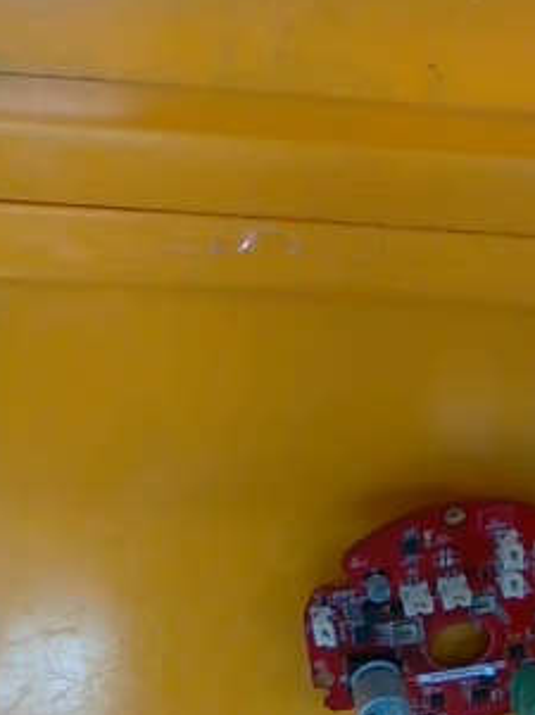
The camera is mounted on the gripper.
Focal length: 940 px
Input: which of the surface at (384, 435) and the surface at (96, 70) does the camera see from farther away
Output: the surface at (384, 435)
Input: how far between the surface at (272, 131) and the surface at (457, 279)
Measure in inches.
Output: 1.9 in
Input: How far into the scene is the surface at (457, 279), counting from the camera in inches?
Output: 7.4 in
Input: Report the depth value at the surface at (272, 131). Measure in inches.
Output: 7.5 in
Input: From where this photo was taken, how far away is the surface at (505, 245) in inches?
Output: 7.3 in
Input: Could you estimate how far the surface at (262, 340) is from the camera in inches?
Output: 10.0 in
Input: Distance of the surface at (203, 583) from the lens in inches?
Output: 11.0 in
